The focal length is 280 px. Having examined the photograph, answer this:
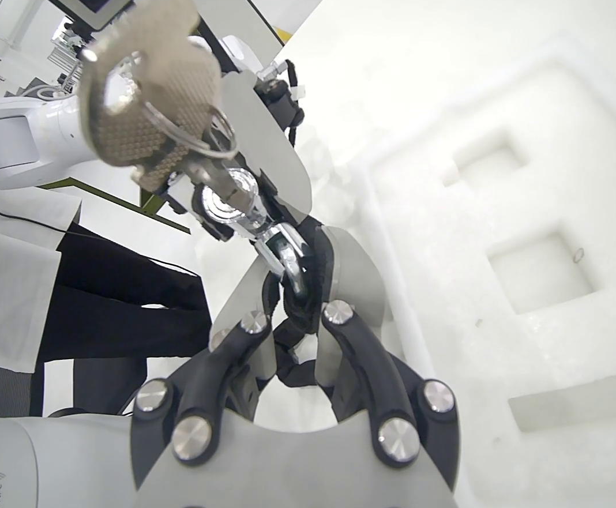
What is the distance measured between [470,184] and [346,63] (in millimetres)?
282

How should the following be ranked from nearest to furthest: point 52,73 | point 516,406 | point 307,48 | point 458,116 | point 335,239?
point 335,239
point 516,406
point 458,116
point 307,48
point 52,73

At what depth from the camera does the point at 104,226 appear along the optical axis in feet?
8.198

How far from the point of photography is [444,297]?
20.6cm

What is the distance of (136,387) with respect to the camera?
73.5 centimetres

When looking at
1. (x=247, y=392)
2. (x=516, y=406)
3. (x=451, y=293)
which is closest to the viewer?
(x=247, y=392)

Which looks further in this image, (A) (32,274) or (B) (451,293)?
(A) (32,274)

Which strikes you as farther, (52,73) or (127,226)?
(52,73)

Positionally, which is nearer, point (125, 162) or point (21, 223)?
point (125, 162)

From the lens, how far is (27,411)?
76.1cm

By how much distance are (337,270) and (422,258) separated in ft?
0.480

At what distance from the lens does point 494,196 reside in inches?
7.97

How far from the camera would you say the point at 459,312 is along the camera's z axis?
0.647ft

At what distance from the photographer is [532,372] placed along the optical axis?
163 millimetres

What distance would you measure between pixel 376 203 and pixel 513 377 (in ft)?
0.552

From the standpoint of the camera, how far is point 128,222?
2.205 meters

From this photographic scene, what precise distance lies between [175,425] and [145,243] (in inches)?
84.50

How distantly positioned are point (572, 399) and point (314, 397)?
211 millimetres

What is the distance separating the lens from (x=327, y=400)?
0.275m

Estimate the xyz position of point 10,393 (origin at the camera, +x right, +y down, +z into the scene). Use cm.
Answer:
(-91.0, 42.9, 76.9)

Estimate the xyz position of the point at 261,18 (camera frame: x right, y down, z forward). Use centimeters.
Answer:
(-23.3, -115.5, 126.9)

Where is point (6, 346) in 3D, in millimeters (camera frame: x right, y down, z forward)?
(-551, 171, 463)

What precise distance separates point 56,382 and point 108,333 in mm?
562
